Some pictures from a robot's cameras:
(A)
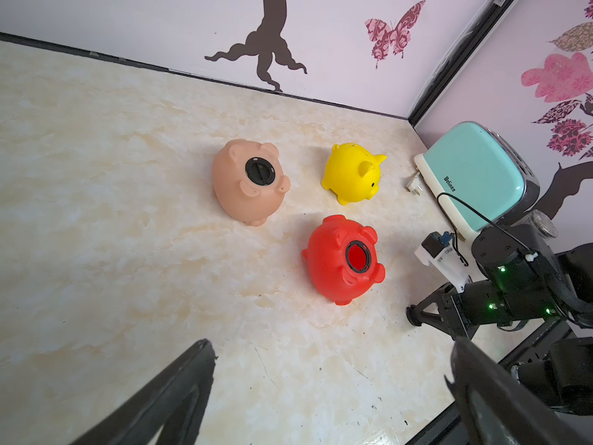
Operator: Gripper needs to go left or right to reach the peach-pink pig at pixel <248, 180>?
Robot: left
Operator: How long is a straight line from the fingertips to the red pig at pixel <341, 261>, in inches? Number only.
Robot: 9.3
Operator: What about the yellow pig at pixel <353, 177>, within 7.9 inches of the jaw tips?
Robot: No
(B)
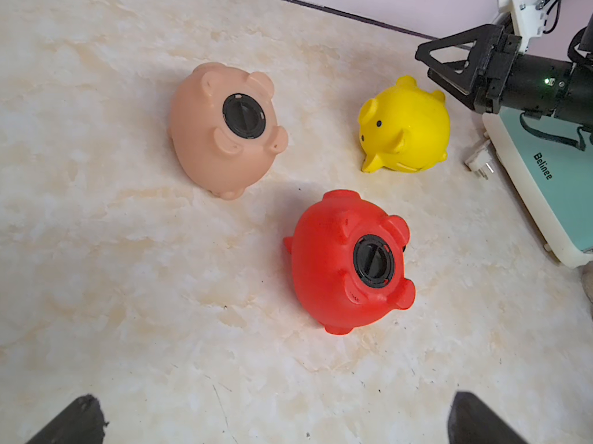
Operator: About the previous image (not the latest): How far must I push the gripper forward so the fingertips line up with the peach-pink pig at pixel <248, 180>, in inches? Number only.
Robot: 10.2
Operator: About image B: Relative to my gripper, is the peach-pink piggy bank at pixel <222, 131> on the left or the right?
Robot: left
